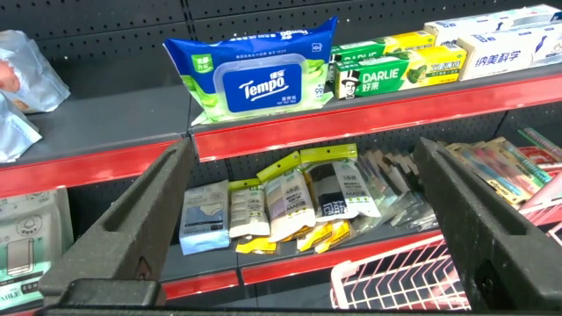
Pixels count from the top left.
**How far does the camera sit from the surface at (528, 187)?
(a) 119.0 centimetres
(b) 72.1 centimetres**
(b)

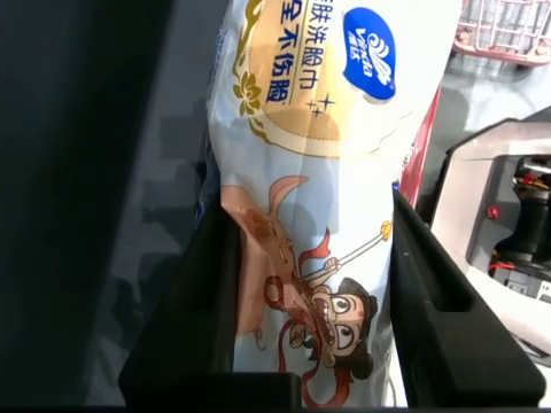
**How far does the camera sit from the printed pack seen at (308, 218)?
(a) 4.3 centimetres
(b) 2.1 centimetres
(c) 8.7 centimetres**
(c)

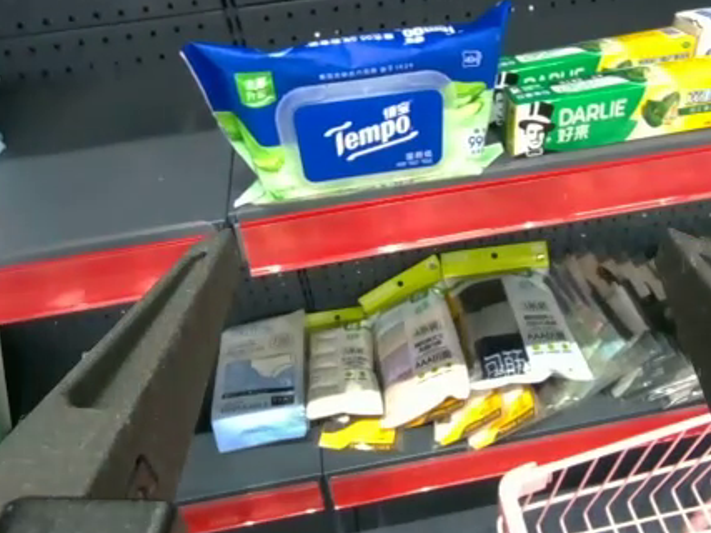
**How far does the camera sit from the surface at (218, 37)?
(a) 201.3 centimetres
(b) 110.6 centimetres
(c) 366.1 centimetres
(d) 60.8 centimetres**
(d)

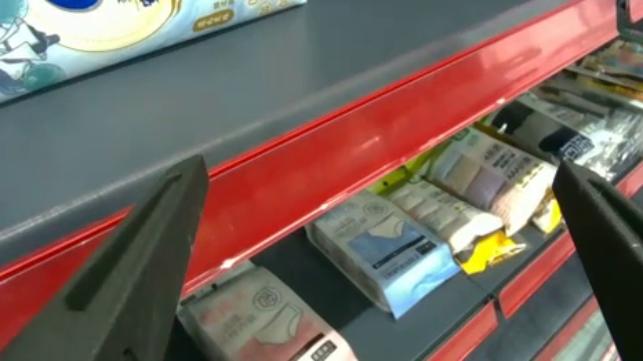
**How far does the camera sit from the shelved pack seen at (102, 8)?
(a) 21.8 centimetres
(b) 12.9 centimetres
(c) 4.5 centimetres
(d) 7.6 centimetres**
(a)

